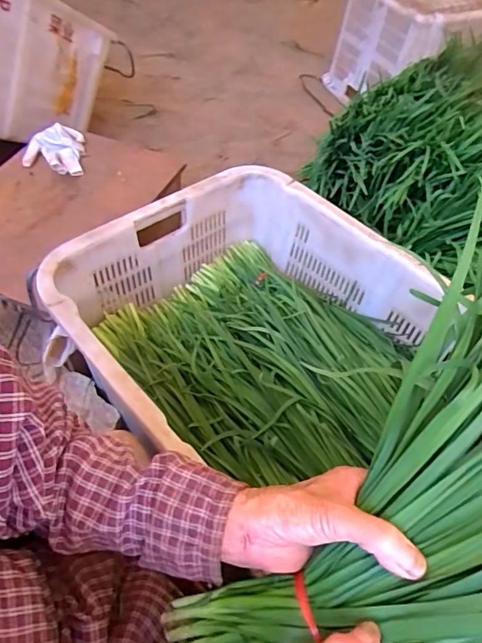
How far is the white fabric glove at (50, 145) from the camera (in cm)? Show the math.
Opposite edges: (24, 153), (84, 152)
True size: about 12.3 cm
Size in the image = sqrt((84 - 24)^2 + (153 - 152)^2) = 60 px
Focal length: about 450 px
Depth = focal length * true size / size in the image = 450 * 12.3 / 60 = 92.2 cm
